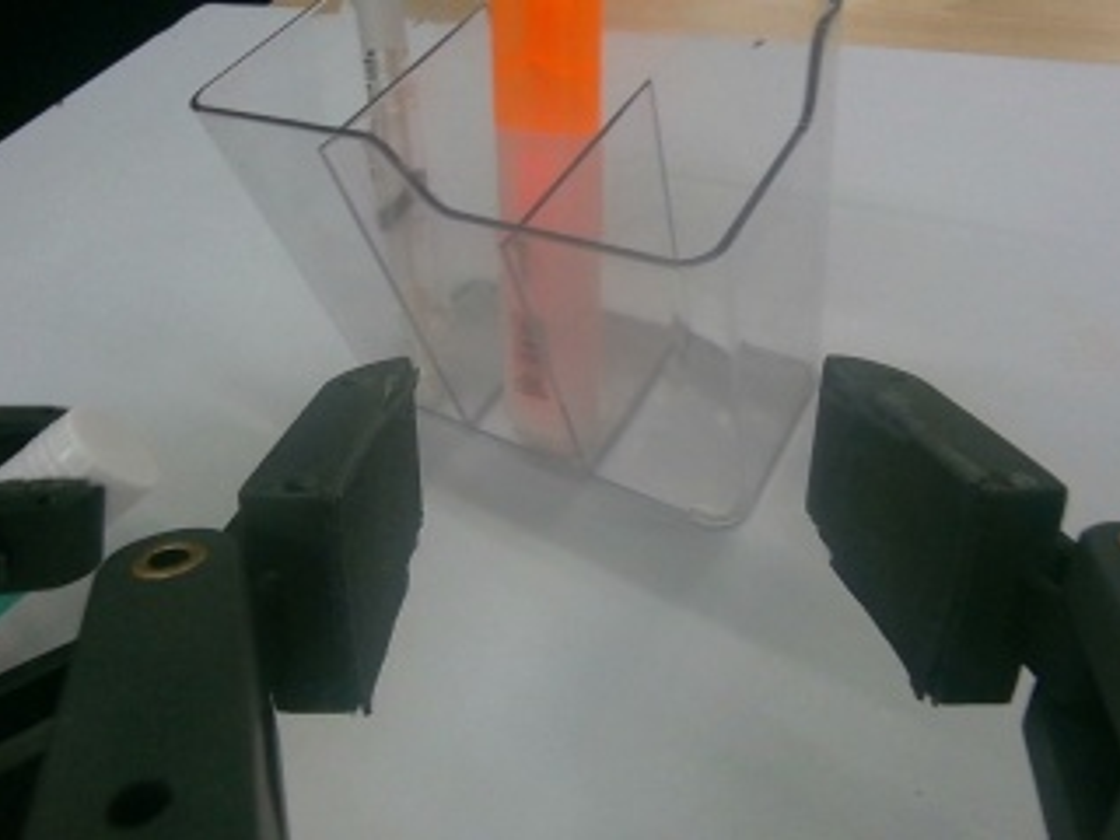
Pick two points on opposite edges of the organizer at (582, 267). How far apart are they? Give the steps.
True size ≈ 12.9 cm
Edge pixels: (295, 262), (820, 262)
Size in the image = 820 − 295 = 525 px
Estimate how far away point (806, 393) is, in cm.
20.5
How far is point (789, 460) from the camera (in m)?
0.196
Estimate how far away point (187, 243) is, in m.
0.329
